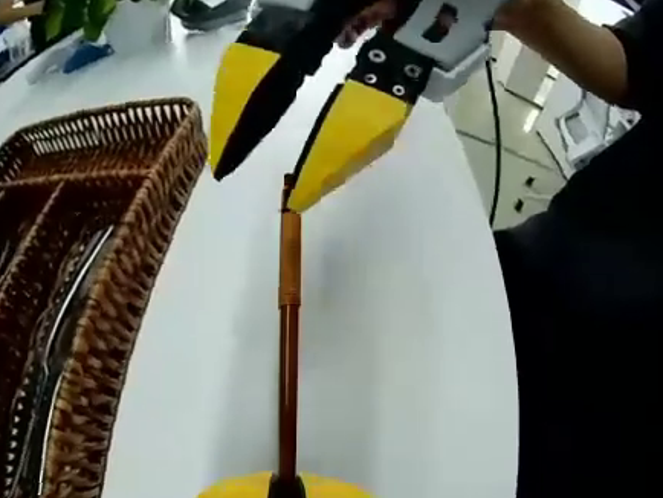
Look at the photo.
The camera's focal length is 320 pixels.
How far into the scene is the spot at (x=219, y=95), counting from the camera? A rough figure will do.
Estimated at 0.09 m.
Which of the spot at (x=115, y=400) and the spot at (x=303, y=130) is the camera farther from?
The spot at (x=303, y=130) is deeper.
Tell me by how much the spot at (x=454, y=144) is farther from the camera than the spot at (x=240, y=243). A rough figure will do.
Just about 0.12 m.
